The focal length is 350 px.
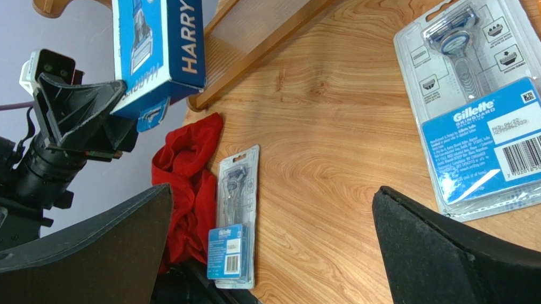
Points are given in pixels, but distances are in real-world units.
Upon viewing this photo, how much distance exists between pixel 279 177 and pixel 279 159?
24 mm

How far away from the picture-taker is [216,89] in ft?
2.022

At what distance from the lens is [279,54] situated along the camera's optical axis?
518 mm

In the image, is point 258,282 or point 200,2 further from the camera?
point 258,282

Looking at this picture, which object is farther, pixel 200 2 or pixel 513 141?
pixel 200 2

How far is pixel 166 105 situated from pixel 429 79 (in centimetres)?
23.3

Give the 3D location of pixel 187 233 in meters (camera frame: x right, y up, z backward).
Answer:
(-0.128, -0.126, -0.531)

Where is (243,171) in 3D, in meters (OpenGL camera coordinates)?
(-0.040, -0.029, -0.509)

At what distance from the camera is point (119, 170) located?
76.6 cm

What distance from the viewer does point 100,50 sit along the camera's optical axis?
704mm

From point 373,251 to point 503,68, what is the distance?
186mm

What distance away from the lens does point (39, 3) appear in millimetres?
534

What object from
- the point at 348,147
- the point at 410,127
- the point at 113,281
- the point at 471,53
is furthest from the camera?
the point at 348,147

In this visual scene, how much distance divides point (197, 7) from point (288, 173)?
23.1 centimetres

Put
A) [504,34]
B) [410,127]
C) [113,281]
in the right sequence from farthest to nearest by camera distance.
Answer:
[410,127] → [504,34] → [113,281]

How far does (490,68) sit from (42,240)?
1.002 ft

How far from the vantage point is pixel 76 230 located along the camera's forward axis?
97 millimetres

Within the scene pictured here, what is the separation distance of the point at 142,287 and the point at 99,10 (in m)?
0.727

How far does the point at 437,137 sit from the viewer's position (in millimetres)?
271

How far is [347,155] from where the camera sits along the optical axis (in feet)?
1.209

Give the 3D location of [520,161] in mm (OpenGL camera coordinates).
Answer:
(165, -7, -224)

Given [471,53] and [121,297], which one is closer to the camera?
[121,297]

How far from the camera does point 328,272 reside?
35.2cm
